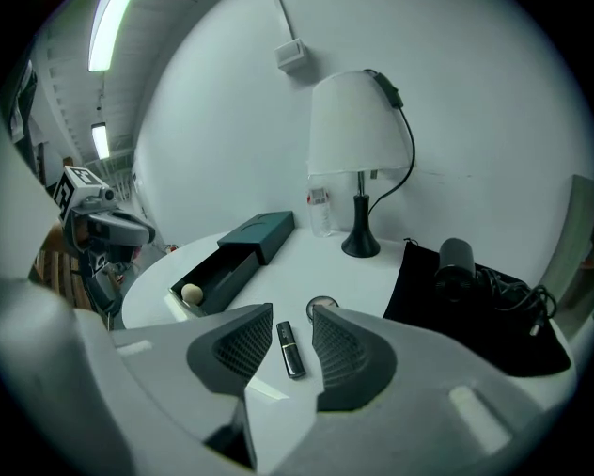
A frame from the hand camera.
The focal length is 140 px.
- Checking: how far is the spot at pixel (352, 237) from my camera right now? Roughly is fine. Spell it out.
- three hundred forty millimetres
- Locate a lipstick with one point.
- (290, 349)
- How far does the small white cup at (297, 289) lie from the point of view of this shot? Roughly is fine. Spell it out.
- not visible
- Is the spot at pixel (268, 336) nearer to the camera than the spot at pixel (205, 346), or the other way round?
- the spot at pixel (205, 346)
